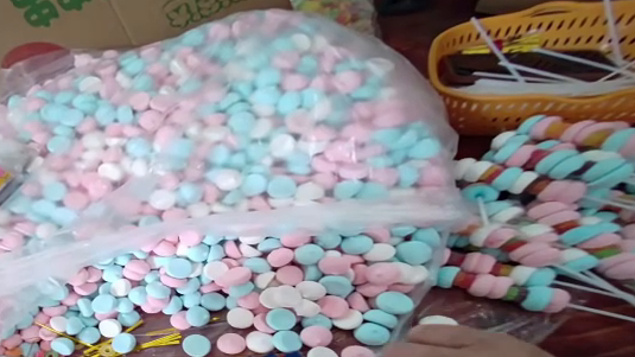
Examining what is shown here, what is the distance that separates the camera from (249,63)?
0.45 meters

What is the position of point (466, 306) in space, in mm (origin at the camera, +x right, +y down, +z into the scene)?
(129, 155, 401)

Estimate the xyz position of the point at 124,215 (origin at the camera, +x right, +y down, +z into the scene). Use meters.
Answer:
(-0.179, 0.038, 0.348)

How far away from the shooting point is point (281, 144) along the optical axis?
413 millimetres

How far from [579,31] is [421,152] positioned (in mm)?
362

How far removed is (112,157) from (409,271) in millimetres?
313

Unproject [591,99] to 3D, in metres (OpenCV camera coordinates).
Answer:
(0.236, -0.083, 0.550)

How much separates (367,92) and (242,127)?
0.12 m

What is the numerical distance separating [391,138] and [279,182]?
0.355 ft

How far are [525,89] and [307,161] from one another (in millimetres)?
296

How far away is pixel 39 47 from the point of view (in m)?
0.45

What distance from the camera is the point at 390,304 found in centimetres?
36.9

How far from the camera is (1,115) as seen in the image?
397 mm

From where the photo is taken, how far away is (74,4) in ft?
1.53

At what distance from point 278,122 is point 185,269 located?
0.21 m

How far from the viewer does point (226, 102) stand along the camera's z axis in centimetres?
42.6

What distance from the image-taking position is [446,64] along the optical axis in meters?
0.66

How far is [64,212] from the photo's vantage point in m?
0.33
